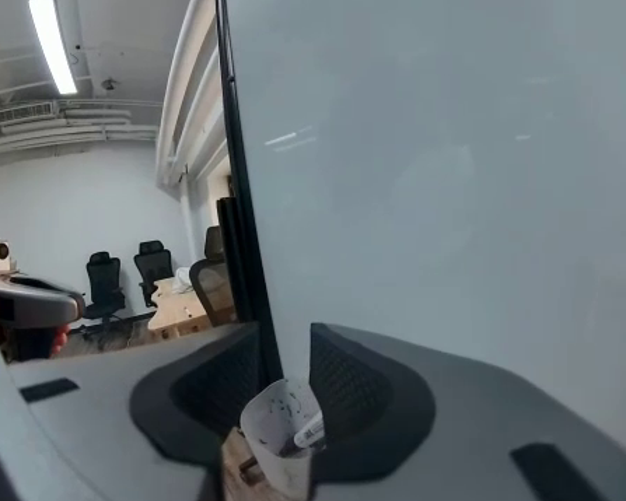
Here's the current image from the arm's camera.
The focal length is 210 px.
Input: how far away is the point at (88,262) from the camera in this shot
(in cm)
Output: 188.3 centimetres
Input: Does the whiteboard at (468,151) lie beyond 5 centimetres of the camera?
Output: yes
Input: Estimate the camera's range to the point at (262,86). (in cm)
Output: 13.9 centimetres
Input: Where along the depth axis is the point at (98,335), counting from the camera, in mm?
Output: 1969 millimetres
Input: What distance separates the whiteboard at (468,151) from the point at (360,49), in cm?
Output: 8.6 centimetres
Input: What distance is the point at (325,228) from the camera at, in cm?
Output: 14.0 centimetres
